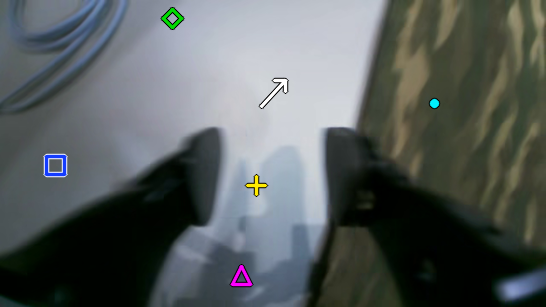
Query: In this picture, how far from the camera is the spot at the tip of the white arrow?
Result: Roughly 15.7 cm from the viewpoint.
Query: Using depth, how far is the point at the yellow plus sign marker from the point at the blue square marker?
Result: roughly 14.6 cm
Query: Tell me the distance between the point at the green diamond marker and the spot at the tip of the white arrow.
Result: Roughly 9.5 cm.
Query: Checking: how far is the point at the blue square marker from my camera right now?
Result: 16.4 cm.
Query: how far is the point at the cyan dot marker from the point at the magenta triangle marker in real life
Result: About 17.0 cm, straight-line.
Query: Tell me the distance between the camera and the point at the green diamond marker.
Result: I'd estimate 16.6 cm.
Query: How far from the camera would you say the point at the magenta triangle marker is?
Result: The point at the magenta triangle marker sits about 15.3 cm away.
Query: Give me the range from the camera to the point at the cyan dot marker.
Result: 15.1 cm from the camera.
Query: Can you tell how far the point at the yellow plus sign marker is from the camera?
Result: 15.4 cm from the camera.
